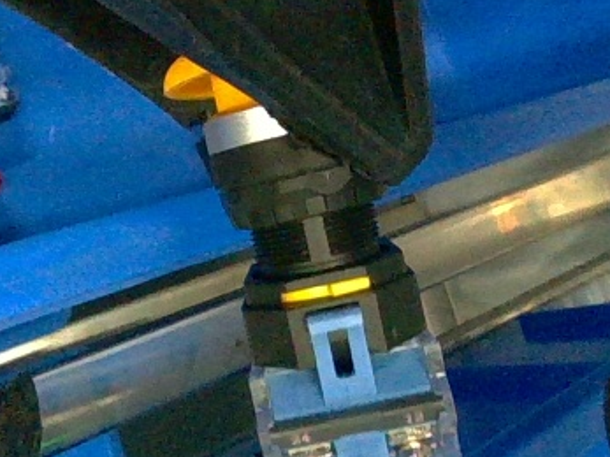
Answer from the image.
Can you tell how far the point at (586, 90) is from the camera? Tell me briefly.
Looks like 0.306 m.
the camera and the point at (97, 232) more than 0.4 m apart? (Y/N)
N.
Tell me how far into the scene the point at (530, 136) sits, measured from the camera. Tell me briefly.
The point at (530, 136) sits about 0.276 m away.
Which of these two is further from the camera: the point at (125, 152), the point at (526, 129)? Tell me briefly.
The point at (125, 152) is the farther one.
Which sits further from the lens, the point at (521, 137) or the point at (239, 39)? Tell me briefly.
The point at (521, 137) sits farther back.
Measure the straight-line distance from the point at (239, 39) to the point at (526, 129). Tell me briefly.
Just about 0.219 m.
